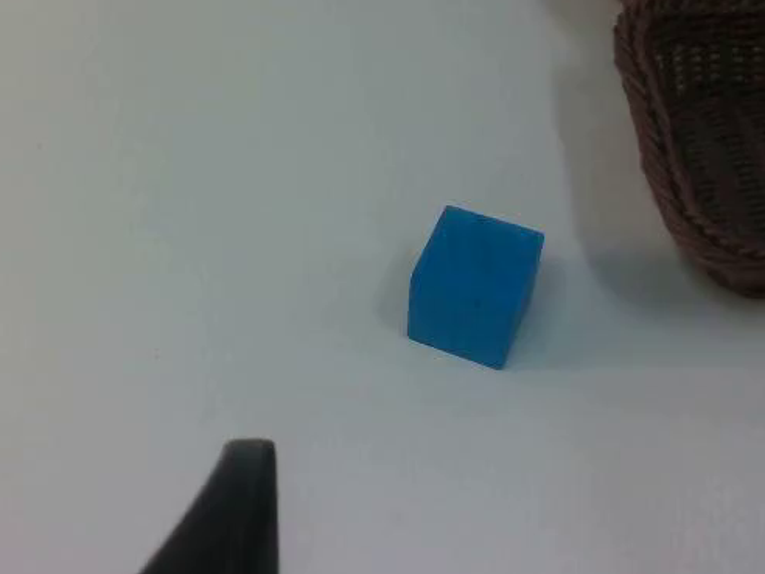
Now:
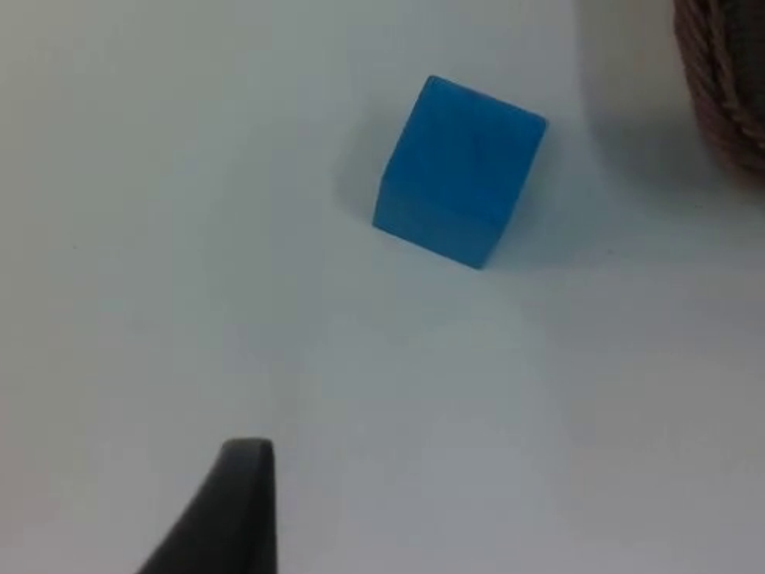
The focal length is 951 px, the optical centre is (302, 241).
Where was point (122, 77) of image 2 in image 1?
[200, 232]
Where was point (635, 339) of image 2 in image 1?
[644, 426]
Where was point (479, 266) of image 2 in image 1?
[500, 367]
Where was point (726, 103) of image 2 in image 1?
[687, 211]
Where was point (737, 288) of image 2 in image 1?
[731, 383]
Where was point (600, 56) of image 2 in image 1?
[592, 210]
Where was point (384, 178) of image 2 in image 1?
[412, 277]
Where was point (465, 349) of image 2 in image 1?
[492, 434]
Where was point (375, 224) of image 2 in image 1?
[408, 336]
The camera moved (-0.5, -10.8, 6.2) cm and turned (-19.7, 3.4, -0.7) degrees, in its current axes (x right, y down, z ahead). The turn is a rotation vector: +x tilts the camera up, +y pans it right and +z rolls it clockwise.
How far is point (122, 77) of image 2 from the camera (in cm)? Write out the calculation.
Same point in image 1: (200, 232)
Lens distortion: small
Without the rotation = (200, 232) rotated by (19.7, -3.4, 0.7) degrees = (135, -113)
Shift in y = -113 - 77 = -190 px
Pixels from centre = -113 - 241 = -354 px
Depth = (focal length × move down - pixels from centre × move ahead) / shift = (951 × (-10.8) - (-354) × 6.2) / (-190) = (-10270.8 - (-2194.8)) / (-190) = -8076 / (-190) = 42.5 cm
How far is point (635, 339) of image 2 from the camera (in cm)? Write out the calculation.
Same point in image 1: (644, 426)
Lens distortion: small
Without the rotation = (644, 426) rotated by (19.7, -3.4, 0.7) degrees = (579, 99)
Shift in y = 99 - 339 = -240 px
Pixels from centre = 99 - 241 = -142 px
Depth = (focal length × move down - pixels from centre × move ahead) / shift = (951 × (-10.8) - (-142) × 6.2) / (-240) = (-10270.8 - (-880.4)) / (-240) = -9390.4 / (-240) = 39.1 cm
